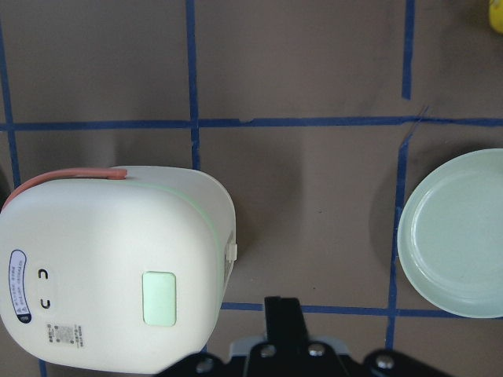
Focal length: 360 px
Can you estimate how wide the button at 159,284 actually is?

1.0 in

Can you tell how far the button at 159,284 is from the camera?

10.9 in

